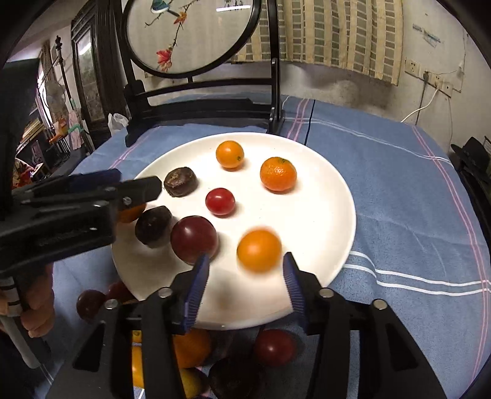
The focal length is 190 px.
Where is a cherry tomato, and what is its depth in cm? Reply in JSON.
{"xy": [220, 201], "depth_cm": 18.7}
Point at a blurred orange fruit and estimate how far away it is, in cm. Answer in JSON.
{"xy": [259, 250], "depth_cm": 14.2}
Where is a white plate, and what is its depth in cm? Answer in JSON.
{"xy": [331, 196], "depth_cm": 18.9}
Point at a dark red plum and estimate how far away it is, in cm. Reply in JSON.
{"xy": [193, 239], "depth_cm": 14.3}
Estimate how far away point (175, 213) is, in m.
0.21
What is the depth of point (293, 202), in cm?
20.9
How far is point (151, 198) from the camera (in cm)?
12.6
